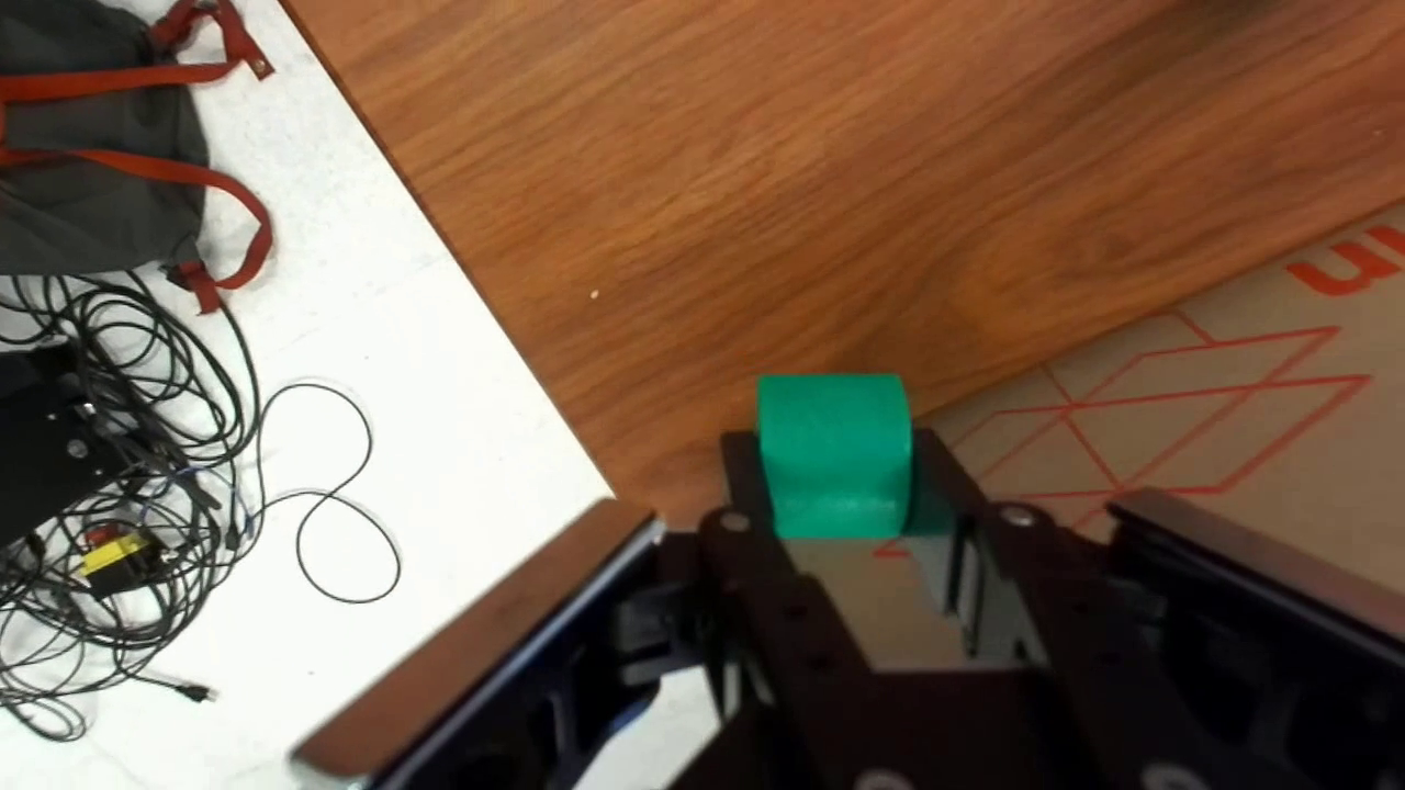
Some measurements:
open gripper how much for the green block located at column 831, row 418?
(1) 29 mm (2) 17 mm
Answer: (1)
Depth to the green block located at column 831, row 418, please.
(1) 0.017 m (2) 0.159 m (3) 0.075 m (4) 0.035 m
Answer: (2)
